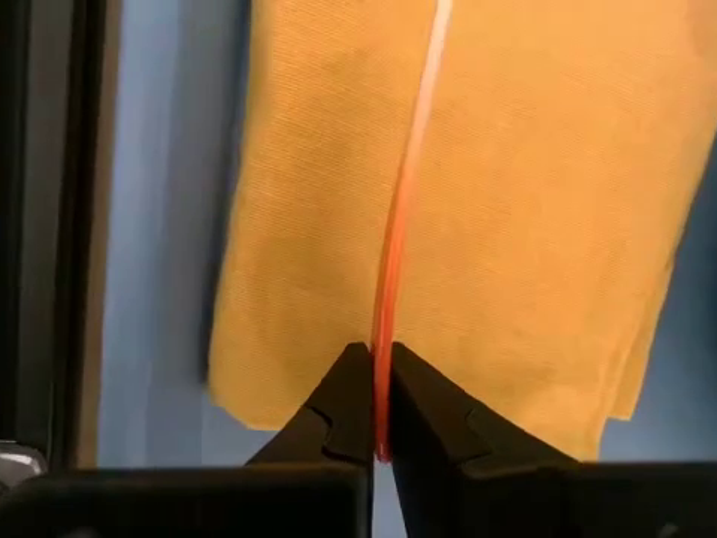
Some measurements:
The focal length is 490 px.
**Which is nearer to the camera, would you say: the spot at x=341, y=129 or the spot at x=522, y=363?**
The spot at x=341, y=129

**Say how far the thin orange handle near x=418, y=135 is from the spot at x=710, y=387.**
12.4 centimetres

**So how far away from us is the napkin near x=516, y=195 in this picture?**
10.8 centimetres

